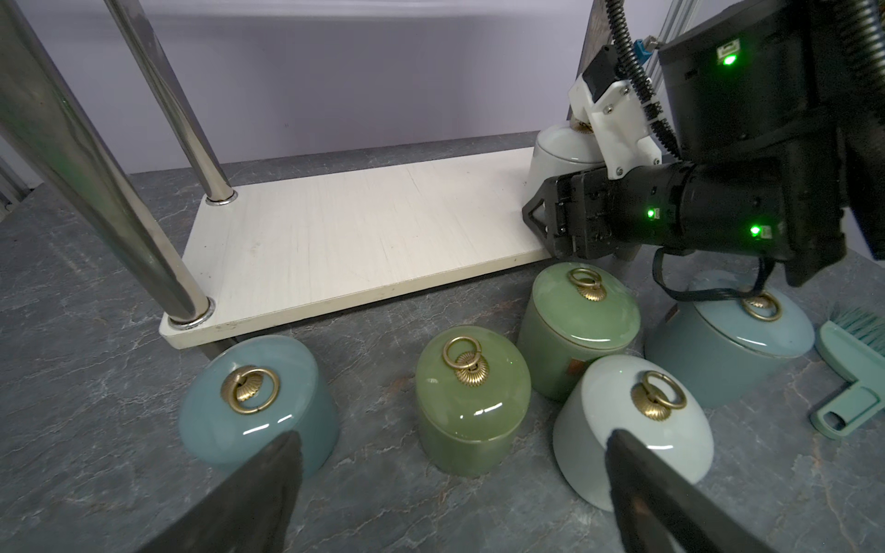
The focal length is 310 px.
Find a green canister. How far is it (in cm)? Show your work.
Position in the image: (471, 373)
Edges: (473, 326), (473, 476)
Size in the image = 476 − 326 = 150 px
Actual size ≈ 9.8 cm
Depth = focal length × actual size / size in the image = 310 × 9.8 / 150 = 20.3 cm
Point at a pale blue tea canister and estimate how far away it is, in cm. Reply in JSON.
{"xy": [259, 392], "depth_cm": 17.8}
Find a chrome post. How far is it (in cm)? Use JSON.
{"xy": [90, 173], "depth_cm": 16.5}
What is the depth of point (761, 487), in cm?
23.5
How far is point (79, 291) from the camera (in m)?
0.33
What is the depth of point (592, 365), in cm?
21.0
